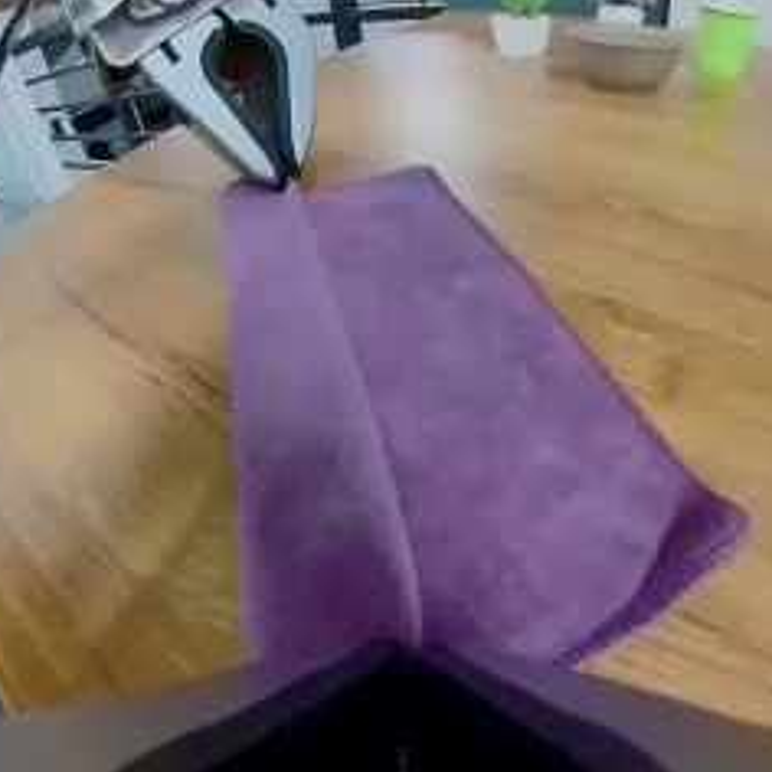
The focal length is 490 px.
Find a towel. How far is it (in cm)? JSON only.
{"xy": [446, 472], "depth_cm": 16.1}
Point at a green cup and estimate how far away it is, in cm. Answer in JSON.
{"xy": [724, 24], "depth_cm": 38.3}
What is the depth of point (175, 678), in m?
0.127
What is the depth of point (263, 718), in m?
0.069
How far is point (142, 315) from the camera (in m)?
0.249
